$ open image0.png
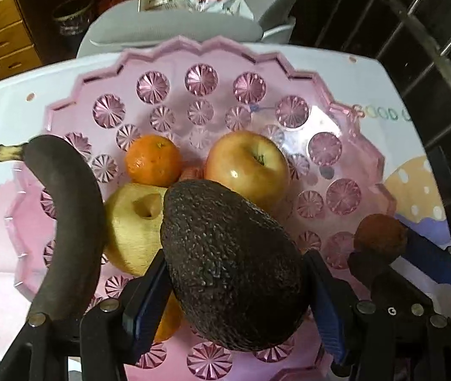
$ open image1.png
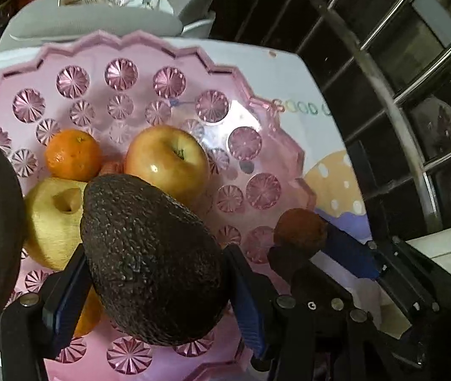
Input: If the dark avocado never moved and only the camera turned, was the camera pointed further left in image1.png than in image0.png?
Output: no
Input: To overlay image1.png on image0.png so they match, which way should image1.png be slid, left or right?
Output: right
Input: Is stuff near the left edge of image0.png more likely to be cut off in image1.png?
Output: yes
